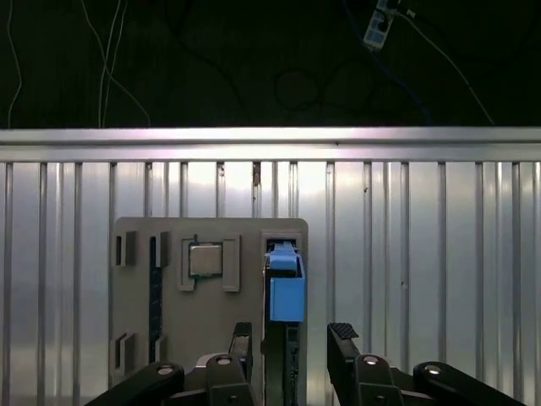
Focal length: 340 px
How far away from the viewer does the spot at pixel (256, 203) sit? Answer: 0.369 m.
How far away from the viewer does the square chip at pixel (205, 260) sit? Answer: 0.347 m.
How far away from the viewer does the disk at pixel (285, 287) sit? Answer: 0.203 m.
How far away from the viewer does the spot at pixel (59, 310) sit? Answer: 0.368 m.
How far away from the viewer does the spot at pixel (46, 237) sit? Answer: 0.370 m.
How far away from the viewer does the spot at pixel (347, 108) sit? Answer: 1.190 m.
